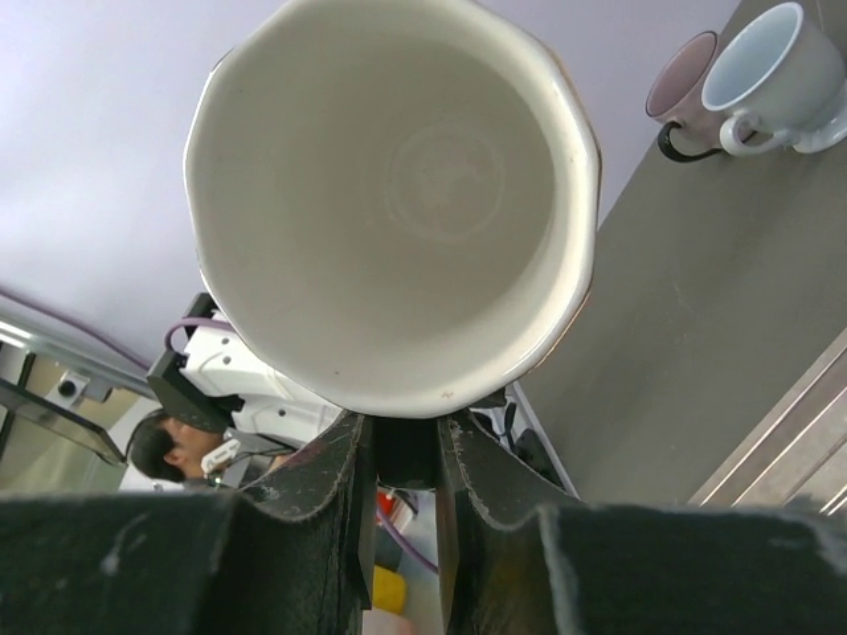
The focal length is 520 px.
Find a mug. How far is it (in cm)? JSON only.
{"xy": [433, 291], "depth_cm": 14.1}
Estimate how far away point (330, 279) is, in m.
0.132
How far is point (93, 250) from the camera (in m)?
0.741
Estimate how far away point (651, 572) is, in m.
0.032
